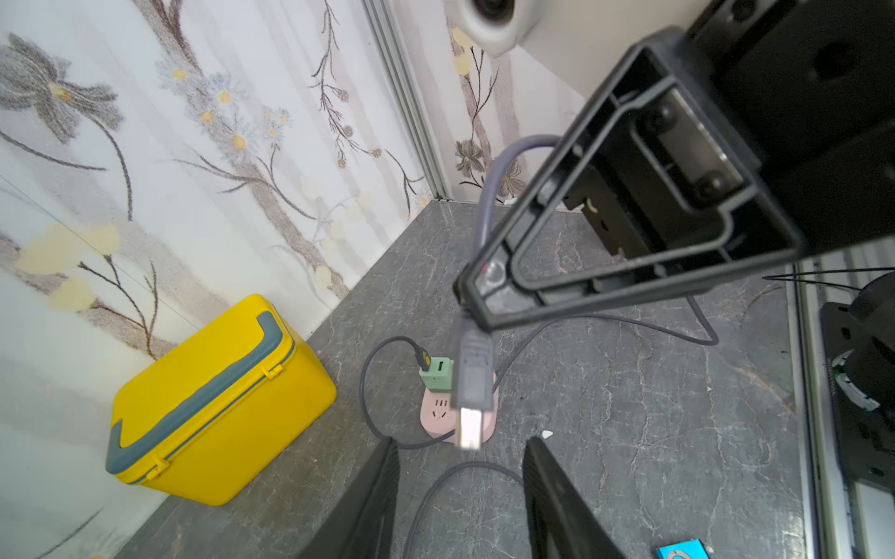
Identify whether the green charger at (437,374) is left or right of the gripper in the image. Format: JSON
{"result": "left"}
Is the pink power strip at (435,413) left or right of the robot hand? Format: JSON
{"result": "left"}
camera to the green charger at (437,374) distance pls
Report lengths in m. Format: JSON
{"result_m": 0.396}
